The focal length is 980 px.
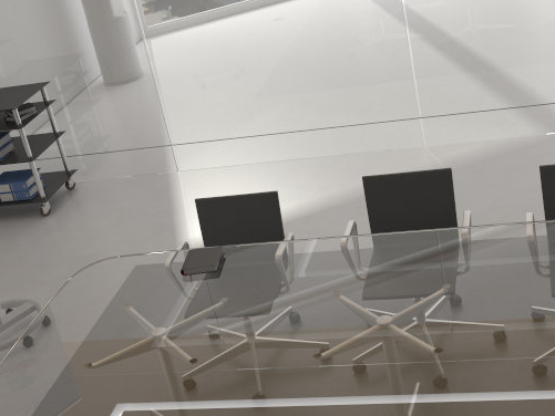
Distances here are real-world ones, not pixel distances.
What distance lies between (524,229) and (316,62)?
311 cm

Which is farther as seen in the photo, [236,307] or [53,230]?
[53,230]

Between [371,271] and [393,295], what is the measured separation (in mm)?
230

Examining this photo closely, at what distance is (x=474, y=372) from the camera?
10.6 feet

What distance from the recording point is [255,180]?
23.0 feet

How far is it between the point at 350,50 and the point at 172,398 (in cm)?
385

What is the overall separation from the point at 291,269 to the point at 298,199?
8.05 feet

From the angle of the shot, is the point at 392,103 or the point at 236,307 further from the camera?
the point at 392,103

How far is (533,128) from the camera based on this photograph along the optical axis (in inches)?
264

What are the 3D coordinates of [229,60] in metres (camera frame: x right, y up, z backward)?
(-0.34, 1.05, -6.98)

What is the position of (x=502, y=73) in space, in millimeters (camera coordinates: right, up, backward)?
(1511, 905, -6589)

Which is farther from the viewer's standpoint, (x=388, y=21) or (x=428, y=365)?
(x=388, y=21)

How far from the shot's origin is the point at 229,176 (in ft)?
23.5

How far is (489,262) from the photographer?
384 centimetres

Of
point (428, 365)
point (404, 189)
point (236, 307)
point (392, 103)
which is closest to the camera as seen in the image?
point (428, 365)

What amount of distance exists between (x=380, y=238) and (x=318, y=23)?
9.40ft

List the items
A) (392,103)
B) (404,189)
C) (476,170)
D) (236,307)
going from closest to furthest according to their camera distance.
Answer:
(236,307) → (404,189) → (476,170) → (392,103)

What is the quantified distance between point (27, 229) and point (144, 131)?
1.13 metres

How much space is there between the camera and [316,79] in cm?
690

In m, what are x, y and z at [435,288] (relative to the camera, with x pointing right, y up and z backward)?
(0.60, -0.31, -3.75)

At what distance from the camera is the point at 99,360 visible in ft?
12.4

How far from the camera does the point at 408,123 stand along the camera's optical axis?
6.89m

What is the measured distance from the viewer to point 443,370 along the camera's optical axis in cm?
326
